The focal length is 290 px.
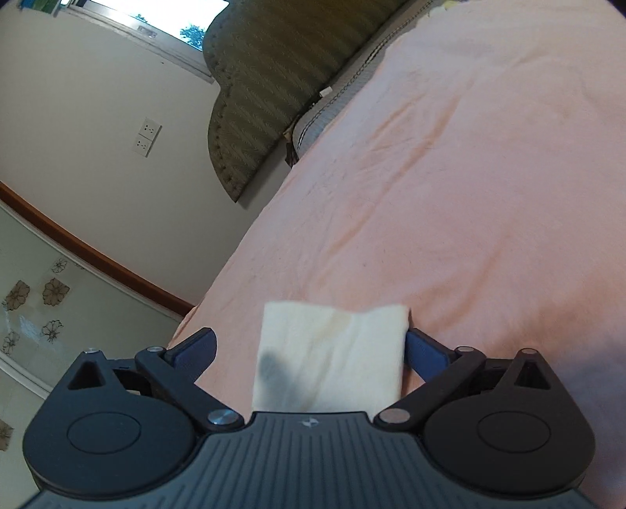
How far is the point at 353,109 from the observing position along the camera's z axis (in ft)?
1.38

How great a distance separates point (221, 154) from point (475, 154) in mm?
1190

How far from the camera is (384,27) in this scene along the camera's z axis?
3.033 ft

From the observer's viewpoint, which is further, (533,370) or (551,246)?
(551,246)

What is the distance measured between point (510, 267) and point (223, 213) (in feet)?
4.52

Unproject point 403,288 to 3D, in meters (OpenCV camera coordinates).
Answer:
(0.054, 0.012, 0.171)

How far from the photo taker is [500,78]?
171 mm

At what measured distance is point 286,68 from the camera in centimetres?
100.3

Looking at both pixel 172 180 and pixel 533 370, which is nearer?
pixel 533 370

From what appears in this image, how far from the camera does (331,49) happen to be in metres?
0.98

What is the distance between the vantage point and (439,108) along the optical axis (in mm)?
226

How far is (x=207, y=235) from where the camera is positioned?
142.2cm

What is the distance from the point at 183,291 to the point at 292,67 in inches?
50.89

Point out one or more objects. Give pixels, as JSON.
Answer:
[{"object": "cuff", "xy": [331, 352]}]

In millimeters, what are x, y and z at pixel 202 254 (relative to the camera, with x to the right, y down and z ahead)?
(-574, -69, 1474)

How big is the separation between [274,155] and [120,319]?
1113 millimetres

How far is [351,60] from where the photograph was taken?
1.00m

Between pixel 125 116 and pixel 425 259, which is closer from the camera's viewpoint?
pixel 425 259
